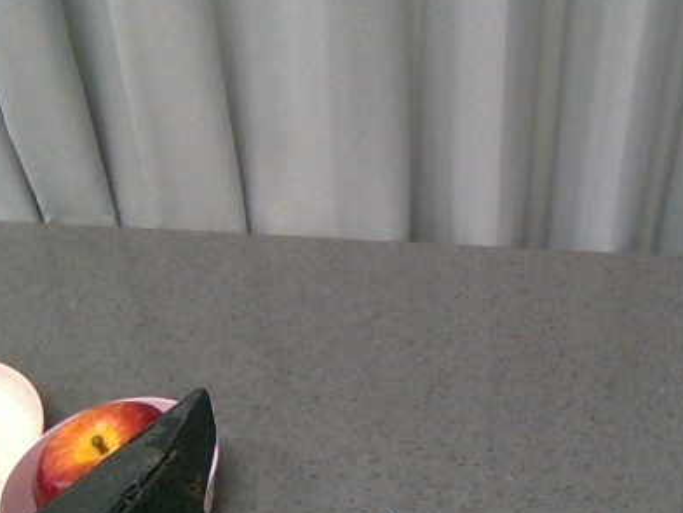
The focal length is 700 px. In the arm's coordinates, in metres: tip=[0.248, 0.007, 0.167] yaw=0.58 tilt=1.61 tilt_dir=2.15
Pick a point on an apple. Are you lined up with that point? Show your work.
Apple: pixel (93, 444)
Going straight down, the gripper lands: below the image
Error right in the image ≈ -0.199 m
Error up in the image ≈ 0.212 m
Image right, in the arm's axes = (cos(yaw), sin(yaw)) = (cos(0.58), sin(0.58)) = (0.836, 0.548)
Image up, in the arm's axes = (-sin(yaw), cos(yaw)) = (-0.548, 0.836)
Move = error right × image right + error up × image up = -0.199 × (0.836, 0.548) + 0.212 × (-0.548, 0.836) = (-0.283, 0.068) m
Goal = tip + move = (0.248, 0.007) + (-0.283, 0.068) = (-0.035, 0.075) m
Distance to move = √((-0.283)² + 0.068²) = 0.291 m
Lined up (within 0.02 m)? 0.291 ≥ 0.02, so no
